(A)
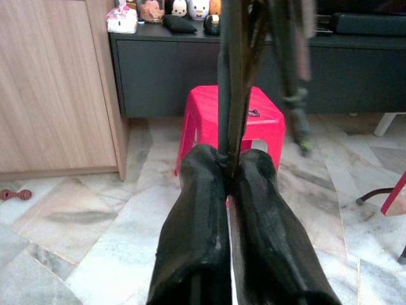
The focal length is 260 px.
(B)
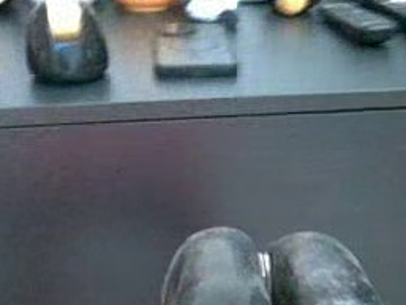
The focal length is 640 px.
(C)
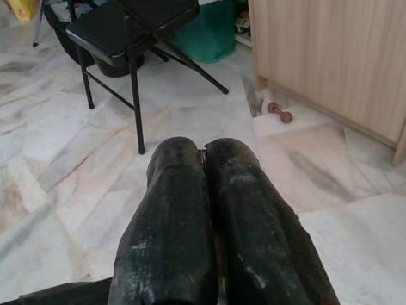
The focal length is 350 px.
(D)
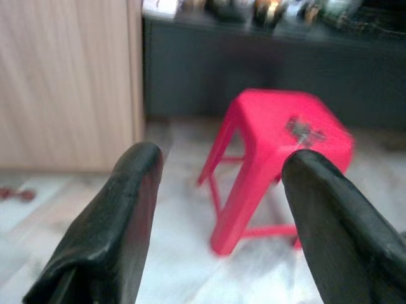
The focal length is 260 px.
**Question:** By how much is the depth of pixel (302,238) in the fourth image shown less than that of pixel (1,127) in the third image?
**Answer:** 143 cm

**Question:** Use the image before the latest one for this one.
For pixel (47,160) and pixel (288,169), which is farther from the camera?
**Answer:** pixel (47,160)

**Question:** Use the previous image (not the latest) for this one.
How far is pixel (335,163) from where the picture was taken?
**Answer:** roughly 111 cm

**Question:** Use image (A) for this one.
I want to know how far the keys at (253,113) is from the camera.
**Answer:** roughly 79 cm

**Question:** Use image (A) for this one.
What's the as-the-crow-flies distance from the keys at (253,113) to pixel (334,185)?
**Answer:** roughly 68 cm

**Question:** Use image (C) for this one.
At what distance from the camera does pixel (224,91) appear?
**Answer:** roughly 140 cm

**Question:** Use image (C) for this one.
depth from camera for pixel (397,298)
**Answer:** roughly 84 cm

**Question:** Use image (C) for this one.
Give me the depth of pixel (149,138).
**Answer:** roughly 133 cm

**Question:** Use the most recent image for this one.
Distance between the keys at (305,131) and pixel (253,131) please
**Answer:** roughly 13 cm

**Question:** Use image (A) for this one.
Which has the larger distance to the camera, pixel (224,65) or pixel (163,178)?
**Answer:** pixel (163,178)

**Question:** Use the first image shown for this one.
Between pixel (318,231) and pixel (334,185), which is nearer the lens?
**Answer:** pixel (318,231)

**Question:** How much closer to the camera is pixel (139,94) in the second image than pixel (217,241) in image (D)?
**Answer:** 25 cm

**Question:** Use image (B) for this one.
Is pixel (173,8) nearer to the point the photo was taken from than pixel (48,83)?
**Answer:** no

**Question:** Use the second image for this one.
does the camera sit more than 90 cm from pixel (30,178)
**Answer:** no

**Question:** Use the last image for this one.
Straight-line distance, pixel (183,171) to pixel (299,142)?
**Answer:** roughly 57 cm

